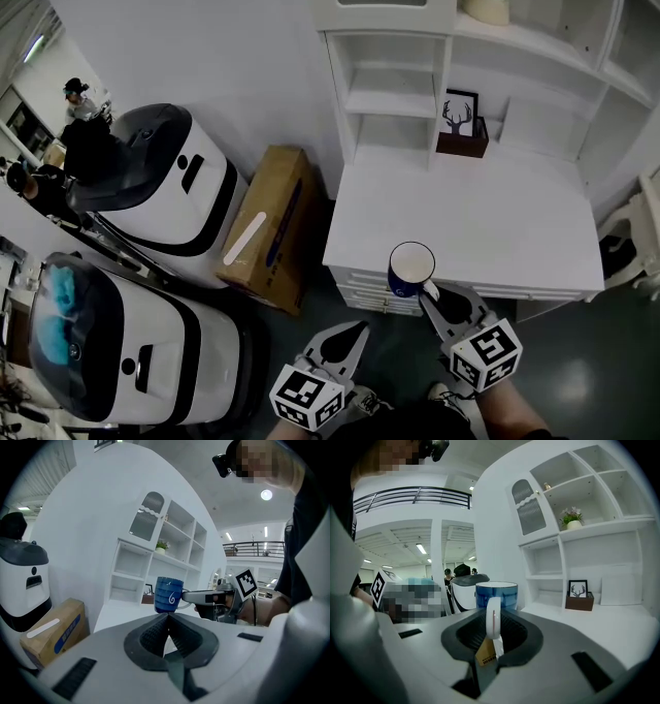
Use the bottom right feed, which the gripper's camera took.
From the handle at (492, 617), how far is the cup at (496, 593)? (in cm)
3.6 centimetres
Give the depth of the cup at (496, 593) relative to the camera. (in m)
0.115 metres
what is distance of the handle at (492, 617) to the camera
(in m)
0.092 metres
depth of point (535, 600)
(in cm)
64.2 centimetres
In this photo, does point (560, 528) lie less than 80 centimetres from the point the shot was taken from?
Yes
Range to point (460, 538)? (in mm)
2809 millimetres
